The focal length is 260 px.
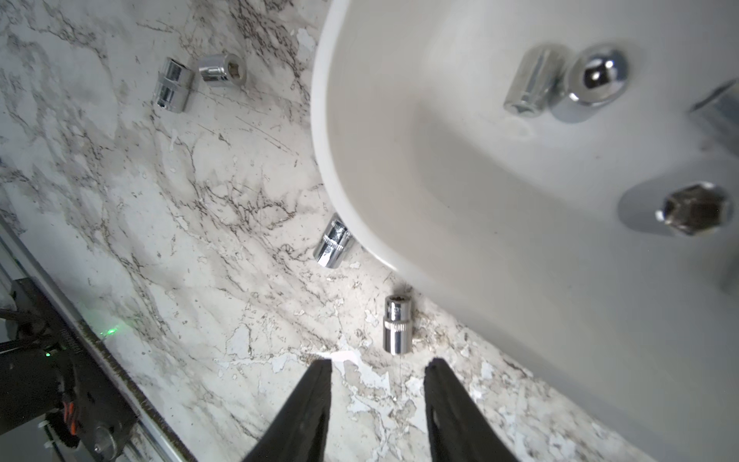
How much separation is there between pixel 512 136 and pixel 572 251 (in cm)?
5.3

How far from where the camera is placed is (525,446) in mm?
130

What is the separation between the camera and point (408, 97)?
13.1 centimetres

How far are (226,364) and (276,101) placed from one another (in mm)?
180

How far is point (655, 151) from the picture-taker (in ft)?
0.329

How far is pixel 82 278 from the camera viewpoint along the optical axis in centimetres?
25.2

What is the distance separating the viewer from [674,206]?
8.5 centimetres

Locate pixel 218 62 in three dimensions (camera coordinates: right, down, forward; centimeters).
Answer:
(-9.5, -9.7, 16.2)

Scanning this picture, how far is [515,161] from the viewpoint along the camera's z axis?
0.117 m

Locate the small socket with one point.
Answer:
[395, 324]

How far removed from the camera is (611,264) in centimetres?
10.8

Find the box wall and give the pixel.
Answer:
[399,160]

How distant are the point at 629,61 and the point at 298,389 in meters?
0.164

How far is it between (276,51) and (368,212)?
133mm

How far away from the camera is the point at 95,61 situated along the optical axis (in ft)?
0.699

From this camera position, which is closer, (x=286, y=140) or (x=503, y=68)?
(x=503, y=68)

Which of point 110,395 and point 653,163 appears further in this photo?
point 110,395

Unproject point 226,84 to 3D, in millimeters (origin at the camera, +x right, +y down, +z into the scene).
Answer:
(-89, -83, 160)

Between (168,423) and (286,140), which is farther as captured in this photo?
(168,423)
